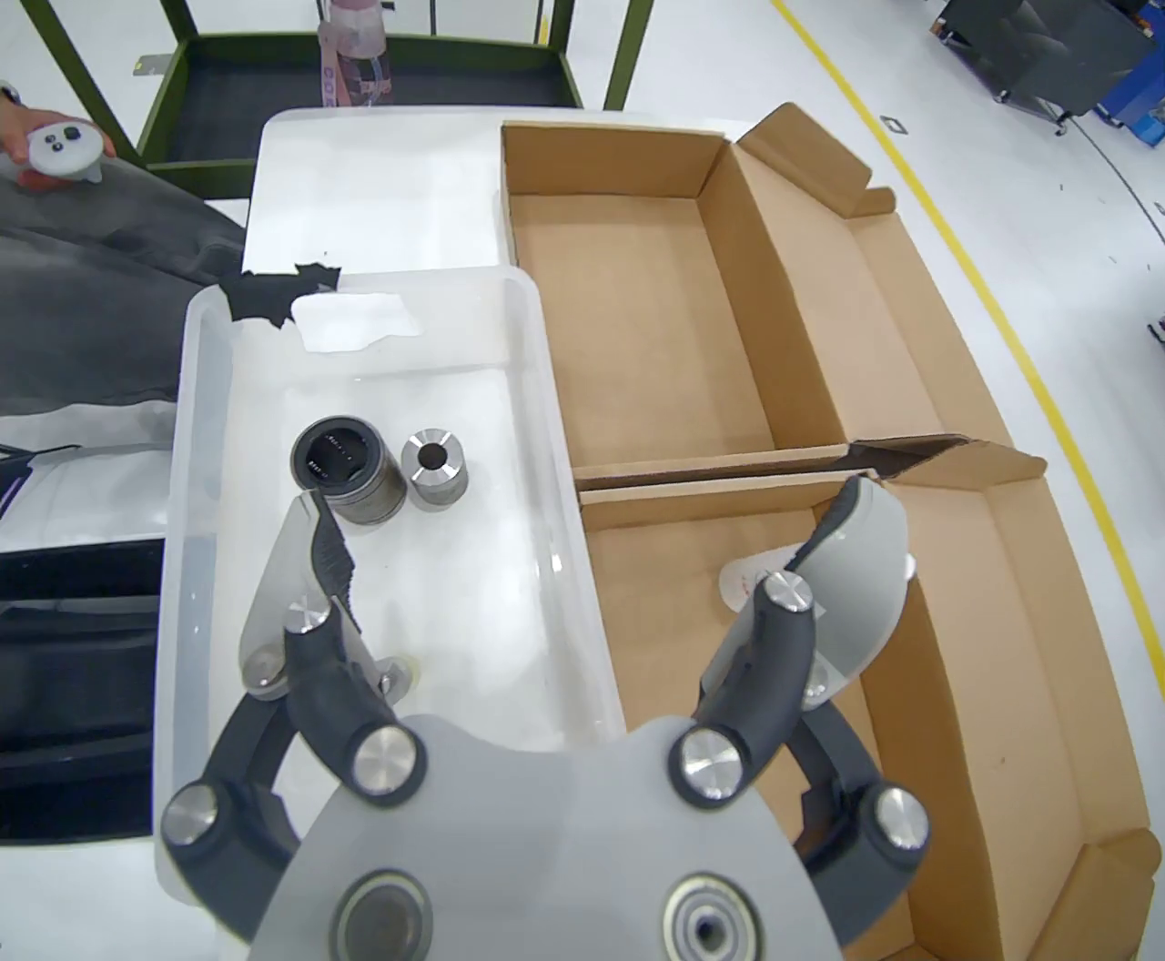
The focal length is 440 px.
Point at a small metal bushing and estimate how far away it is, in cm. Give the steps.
Location: (430, 459)
Edge pixels: (405, 474), (464, 460)
Apparent span = sqrt((464 - 405)^2 + (474 - 460)^2) = 61 px
Real span: about 3.7 cm
Depth = focal length * real span / apparent span = 440 * 3.7 / 61 = 26.7 cm
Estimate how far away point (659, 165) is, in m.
0.41
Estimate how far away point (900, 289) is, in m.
0.46
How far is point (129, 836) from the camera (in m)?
0.39
